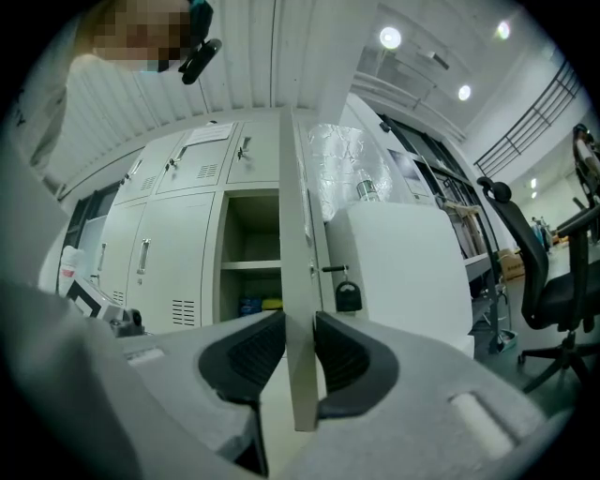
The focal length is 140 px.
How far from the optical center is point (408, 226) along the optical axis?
1.185ft

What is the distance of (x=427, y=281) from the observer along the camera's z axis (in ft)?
1.00

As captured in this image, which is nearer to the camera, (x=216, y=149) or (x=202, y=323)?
(x=202, y=323)

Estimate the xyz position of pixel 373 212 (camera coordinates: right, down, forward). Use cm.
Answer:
(19.5, -7.6, 35.7)

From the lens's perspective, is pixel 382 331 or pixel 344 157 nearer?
pixel 382 331

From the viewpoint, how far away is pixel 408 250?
1.087 ft

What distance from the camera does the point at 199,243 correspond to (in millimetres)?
328

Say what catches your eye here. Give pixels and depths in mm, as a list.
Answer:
- open locker door (298, 235): 117 mm

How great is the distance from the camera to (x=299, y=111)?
1.25 metres

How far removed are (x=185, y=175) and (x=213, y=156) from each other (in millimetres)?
129

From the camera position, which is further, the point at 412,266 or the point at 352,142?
the point at 352,142

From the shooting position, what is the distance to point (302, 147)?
506 millimetres

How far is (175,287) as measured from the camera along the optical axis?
28.0 cm

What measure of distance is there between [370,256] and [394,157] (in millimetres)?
1712

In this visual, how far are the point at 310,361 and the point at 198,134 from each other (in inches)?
34.47

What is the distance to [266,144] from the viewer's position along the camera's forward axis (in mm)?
488

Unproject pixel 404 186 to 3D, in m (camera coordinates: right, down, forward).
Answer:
(1.008, -0.533, 1.158)

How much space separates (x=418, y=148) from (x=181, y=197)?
13.788 ft
